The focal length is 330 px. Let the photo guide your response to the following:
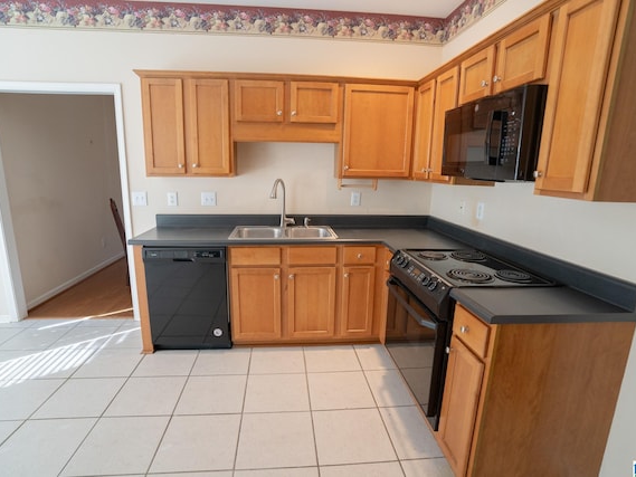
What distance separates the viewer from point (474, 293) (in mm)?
1492

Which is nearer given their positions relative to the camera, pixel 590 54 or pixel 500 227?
pixel 590 54

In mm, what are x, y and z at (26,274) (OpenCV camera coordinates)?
(-2841, 348, 3256)

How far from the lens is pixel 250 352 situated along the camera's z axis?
2638 mm

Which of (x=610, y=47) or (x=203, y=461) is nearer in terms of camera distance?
(x=610, y=47)

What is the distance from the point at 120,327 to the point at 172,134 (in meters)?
1.78

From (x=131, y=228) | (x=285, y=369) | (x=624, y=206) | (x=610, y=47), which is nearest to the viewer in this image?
(x=610, y=47)

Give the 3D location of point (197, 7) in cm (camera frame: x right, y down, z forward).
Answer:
(-95, -183, 265)

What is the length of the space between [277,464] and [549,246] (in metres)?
1.79

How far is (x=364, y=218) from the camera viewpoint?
3.08 meters

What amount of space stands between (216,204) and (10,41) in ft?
6.46

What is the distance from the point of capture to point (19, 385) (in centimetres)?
217

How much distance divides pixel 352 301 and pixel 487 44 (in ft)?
6.14

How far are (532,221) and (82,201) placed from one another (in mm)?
4784

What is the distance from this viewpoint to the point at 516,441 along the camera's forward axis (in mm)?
1407

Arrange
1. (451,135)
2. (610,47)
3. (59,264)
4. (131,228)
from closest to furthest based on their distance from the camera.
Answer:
(610,47), (451,135), (131,228), (59,264)

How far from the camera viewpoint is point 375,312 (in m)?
2.70

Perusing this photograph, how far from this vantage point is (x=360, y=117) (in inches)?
103

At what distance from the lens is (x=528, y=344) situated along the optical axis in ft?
4.33

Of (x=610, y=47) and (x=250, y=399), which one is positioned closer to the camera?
(x=610, y=47)

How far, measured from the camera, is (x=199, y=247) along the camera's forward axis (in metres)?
2.44

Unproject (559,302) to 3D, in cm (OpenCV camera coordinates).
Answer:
(103, 27, 142)

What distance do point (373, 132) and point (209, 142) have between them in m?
1.29
